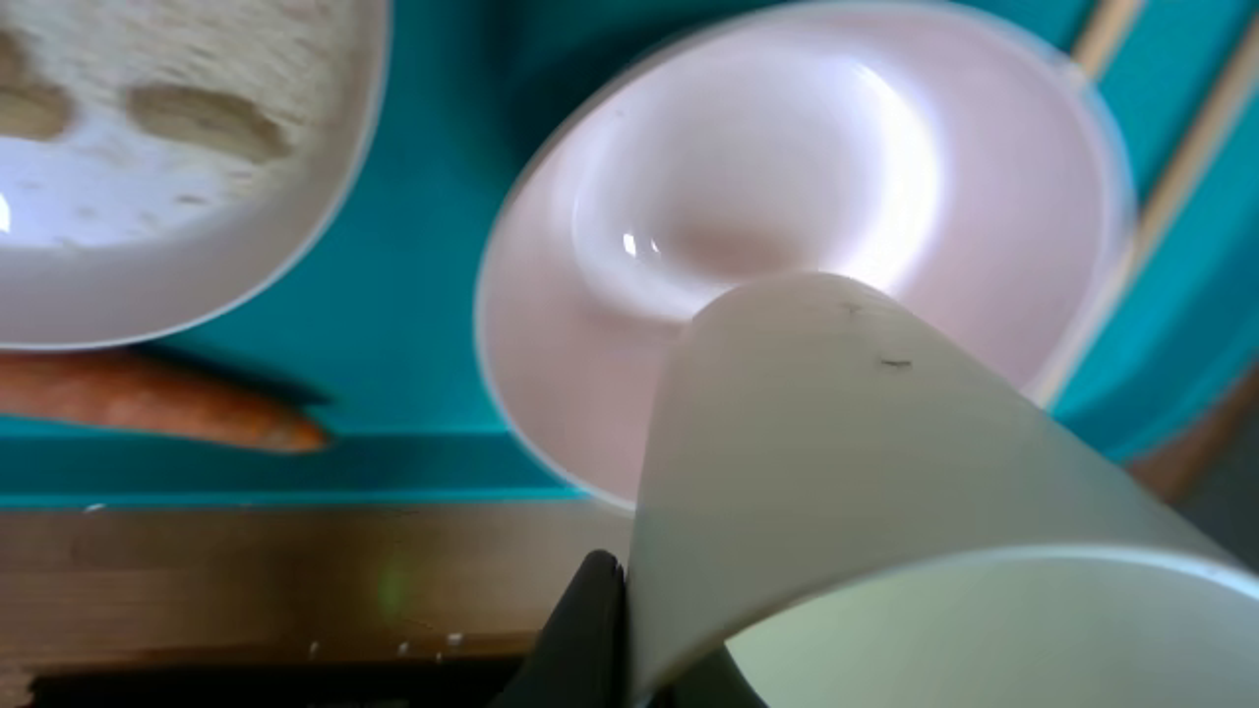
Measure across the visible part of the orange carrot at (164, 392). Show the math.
Physical size ≈ 1.9 cm
Edge pixels: (159, 433), (169, 361)
Size in pixels = √((169 − 159)² + (433 − 361)²) = 73 px
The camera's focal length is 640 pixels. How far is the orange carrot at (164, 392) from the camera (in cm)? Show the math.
Depth = focal length × physical size ÷ size in pixels = 640 × 1.9 ÷ 73 = 16.7 cm
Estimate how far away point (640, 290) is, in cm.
16.5
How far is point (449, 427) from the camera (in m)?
0.201
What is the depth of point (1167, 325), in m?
0.189
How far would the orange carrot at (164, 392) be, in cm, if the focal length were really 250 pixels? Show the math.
Depth = focal length × physical size ÷ size in pixels = 250 × 1.9 ÷ 73 = 6.5 cm
